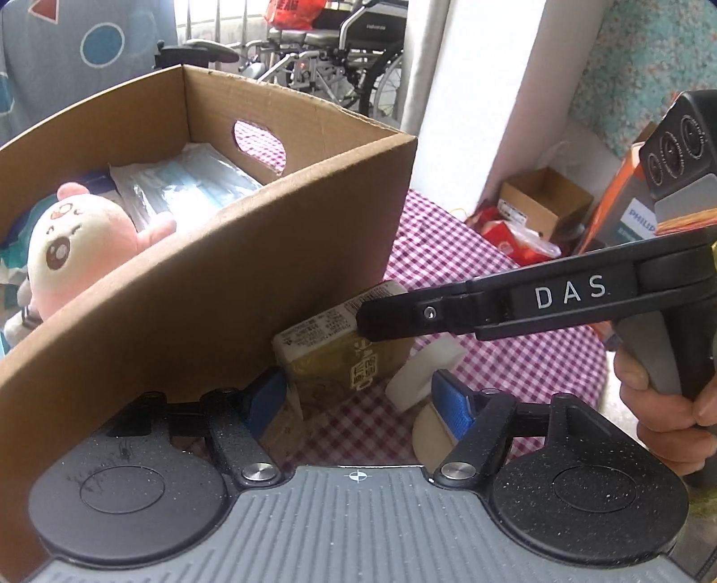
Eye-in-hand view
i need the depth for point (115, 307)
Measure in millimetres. It's 76 mm away.
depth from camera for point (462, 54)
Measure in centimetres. Around 69.7 cm.
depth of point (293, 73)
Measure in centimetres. 86.4 cm or so.
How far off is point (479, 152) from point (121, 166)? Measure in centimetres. It's about 85.2 cm.
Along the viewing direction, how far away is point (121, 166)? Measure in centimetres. Approximately 25.2 cm.
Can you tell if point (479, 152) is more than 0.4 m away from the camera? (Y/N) Y
